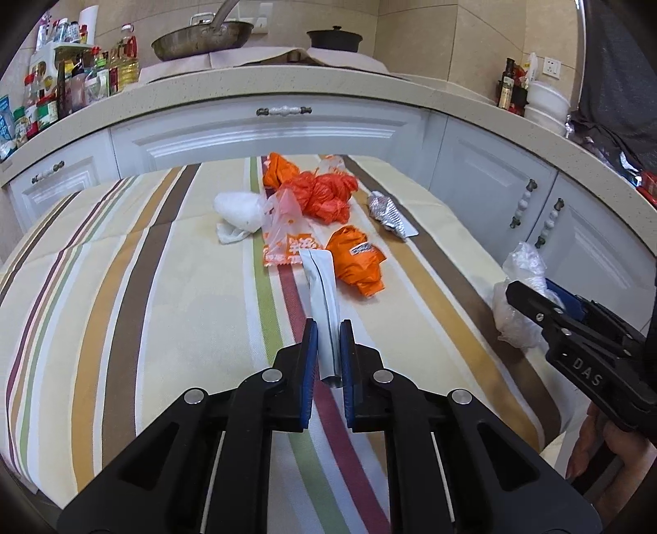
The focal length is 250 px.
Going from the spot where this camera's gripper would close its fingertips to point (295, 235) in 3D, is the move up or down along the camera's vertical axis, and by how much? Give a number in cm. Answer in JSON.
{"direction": "up", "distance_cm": 6.0}

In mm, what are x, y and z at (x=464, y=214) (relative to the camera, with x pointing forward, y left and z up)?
(586, -353, 133)

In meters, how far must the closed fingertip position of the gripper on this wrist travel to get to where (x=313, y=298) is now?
0.022

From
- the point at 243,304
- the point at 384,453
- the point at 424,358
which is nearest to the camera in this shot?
the point at 384,453

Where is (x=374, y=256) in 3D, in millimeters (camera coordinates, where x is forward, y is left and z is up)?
(183, -33, 7)

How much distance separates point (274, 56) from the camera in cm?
40.0

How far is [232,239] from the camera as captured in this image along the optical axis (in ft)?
0.752

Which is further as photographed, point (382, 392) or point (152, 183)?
point (152, 183)

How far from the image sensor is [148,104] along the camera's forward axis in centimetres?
31.9

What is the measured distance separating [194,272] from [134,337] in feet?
0.257

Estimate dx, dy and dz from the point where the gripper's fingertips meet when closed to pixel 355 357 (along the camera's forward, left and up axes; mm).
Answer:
(-38, -10, -1)

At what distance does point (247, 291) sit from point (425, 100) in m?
0.653

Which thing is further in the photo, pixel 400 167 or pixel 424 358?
pixel 400 167

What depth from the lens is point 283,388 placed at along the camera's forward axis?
2.97 inches

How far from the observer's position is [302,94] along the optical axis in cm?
44.9

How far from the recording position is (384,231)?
10.52 inches

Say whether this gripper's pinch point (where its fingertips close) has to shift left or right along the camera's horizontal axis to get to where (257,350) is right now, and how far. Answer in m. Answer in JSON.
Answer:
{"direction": "left", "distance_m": 0.046}

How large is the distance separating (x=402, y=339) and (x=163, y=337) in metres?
0.171

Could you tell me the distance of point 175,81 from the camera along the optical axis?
12.42 inches

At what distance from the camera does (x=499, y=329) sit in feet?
0.513

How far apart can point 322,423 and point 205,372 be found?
78 mm

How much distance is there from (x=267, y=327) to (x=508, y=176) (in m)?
0.565

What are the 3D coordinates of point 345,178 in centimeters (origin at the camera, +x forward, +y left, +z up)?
(26.9, -1.8, 9.6)

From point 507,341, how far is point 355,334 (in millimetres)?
122

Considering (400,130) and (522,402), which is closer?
(522,402)

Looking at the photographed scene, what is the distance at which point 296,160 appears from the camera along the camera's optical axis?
0.420 metres

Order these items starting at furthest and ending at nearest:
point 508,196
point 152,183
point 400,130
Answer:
point 400,130, point 508,196, point 152,183
